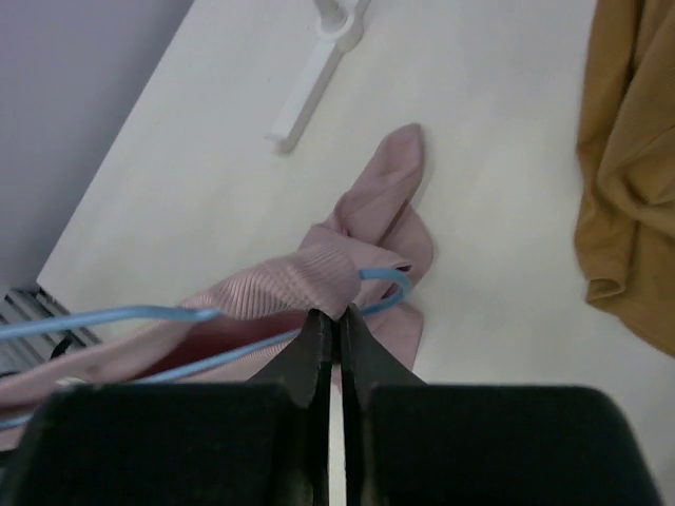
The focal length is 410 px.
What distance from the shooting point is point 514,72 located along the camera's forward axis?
433mm

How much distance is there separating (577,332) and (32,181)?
0.770 meters

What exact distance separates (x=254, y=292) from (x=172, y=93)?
0.623 meters

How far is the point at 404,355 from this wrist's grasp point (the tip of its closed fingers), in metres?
0.265

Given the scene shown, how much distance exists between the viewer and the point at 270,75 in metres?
0.576

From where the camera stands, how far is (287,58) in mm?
573

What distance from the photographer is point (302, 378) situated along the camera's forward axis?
81 mm

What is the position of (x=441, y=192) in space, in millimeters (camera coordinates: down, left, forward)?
(-68, -104, 429)

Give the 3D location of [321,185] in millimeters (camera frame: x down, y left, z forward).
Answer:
(-86, 24, 491)

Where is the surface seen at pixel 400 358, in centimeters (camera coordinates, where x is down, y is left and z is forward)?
(9.7, -5.6, 39.7)

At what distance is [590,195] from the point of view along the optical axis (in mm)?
346

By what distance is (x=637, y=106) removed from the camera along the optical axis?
0.745ft

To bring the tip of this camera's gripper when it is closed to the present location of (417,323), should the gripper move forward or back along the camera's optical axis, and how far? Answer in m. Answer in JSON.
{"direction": "forward", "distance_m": 0.249}

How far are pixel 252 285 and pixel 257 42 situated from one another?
1.875 ft

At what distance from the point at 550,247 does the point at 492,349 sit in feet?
0.351

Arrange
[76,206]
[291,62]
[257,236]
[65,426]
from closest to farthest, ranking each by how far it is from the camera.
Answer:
1. [65,426]
2. [257,236]
3. [291,62]
4. [76,206]

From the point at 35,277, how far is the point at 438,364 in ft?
2.288

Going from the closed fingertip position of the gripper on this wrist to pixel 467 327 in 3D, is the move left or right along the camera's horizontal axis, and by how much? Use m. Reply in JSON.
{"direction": "right", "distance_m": 0.119}

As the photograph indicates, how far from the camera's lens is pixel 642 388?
318mm

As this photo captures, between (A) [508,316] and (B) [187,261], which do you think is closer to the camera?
(A) [508,316]

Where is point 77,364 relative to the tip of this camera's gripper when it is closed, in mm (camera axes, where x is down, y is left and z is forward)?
(30, 121, 41)

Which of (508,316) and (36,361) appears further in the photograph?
(36,361)

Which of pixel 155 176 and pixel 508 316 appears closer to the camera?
pixel 508 316

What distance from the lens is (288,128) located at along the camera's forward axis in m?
0.509

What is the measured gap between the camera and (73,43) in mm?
617

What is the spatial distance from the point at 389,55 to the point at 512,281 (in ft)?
1.032

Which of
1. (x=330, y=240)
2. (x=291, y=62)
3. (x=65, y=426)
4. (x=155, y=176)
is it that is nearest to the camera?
(x=65, y=426)
